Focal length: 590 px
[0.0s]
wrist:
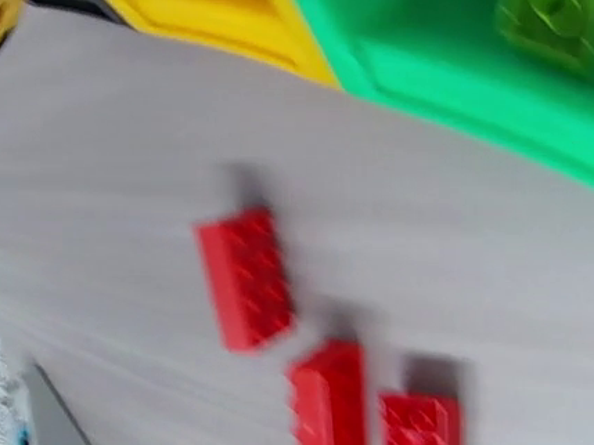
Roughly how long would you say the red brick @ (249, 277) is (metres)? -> The estimate for the length of the red brick @ (249, 277) is 0.063 m.
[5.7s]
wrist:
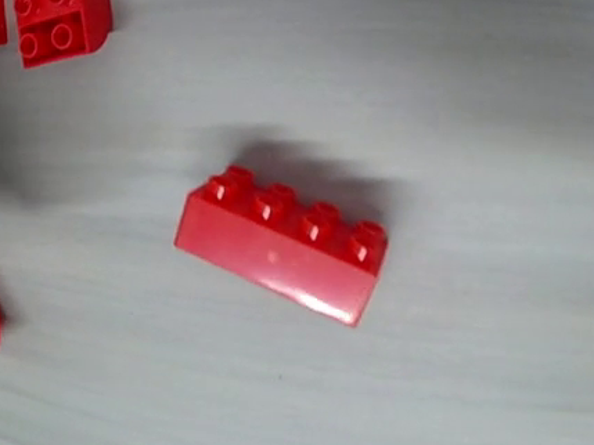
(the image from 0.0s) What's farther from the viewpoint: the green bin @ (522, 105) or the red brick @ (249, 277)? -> Checking the green bin @ (522, 105) against the red brick @ (249, 277), the farther from the camera turns out to be the red brick.
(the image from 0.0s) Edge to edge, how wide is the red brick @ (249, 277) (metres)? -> A gripper closing on the red brick @ (249, 277) needs an opening of about 0.038 m.
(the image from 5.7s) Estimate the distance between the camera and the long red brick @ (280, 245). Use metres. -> The estimated depth of the long red brick @ (280, 245) from the camera is 0.172 m.
